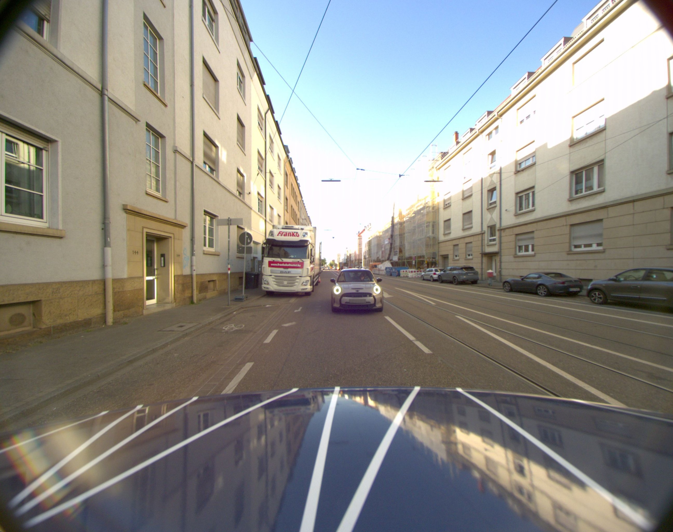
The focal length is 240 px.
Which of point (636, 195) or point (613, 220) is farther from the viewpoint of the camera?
point (613, 220)

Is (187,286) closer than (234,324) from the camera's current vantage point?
No

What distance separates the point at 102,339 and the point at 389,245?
46.5 metres

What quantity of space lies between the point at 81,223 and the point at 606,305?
58.4 ft

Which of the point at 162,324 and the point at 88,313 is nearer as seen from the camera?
the point at 88,313

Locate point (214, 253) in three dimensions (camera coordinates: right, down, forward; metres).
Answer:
(-5.89, -0.74, 11.33)

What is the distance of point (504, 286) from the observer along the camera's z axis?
14.6 m

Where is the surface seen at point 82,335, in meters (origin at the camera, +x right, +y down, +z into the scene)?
(-5.46, 1.43, 5.04)

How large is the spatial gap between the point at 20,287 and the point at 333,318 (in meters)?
6.47

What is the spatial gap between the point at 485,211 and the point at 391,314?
64.6 feet

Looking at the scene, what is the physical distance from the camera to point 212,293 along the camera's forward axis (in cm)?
1096

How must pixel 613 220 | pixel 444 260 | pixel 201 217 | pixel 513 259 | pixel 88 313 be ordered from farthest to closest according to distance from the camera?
pixel 444 260 > pixel 513 259 > pixel 613 220 > pixel 201 217 > pixel 88 313

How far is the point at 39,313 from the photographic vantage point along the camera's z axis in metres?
4.30

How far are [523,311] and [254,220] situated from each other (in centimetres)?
1604

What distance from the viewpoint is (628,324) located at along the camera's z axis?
659 cm

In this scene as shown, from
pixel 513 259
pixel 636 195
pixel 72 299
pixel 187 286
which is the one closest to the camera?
pixel 72 299

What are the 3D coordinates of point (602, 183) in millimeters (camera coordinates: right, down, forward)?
(14493, -4676, 12945)

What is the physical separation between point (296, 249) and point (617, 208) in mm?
16395

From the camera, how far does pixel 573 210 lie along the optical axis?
14.2 meters

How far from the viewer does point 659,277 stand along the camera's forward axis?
8.01 metres

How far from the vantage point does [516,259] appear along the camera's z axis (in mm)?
18460

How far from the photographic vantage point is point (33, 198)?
460 cm

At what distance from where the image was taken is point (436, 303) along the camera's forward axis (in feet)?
32.9
